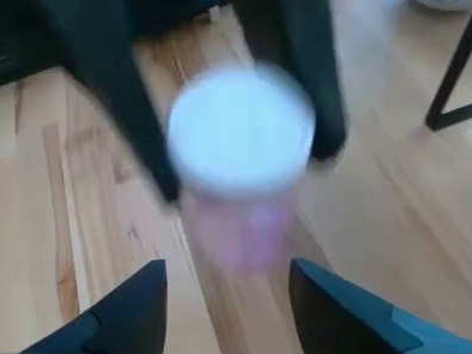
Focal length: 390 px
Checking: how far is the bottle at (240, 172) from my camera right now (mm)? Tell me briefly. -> I'd estimate 90 mm.
